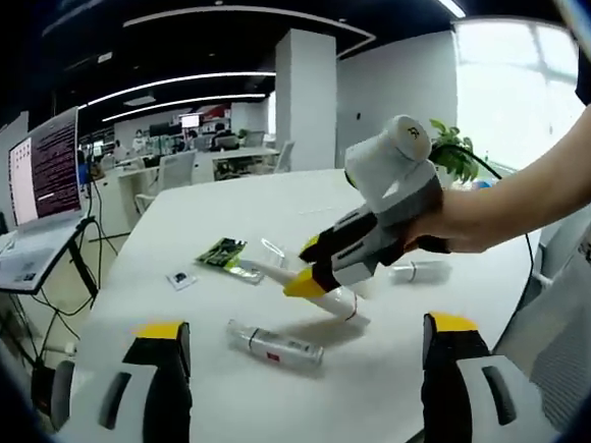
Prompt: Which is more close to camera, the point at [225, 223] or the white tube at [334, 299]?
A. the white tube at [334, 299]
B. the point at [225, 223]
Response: A

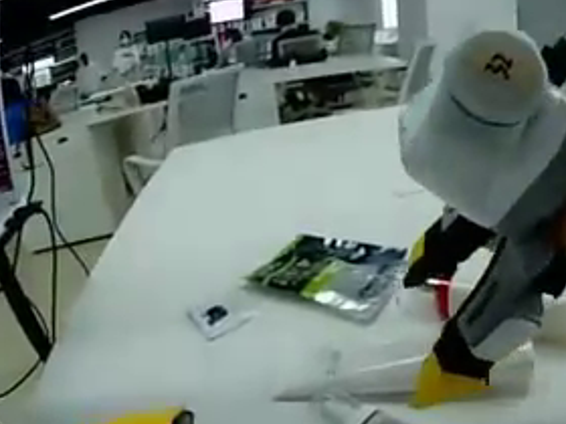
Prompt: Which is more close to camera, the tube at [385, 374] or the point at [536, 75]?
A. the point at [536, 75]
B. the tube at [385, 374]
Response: A

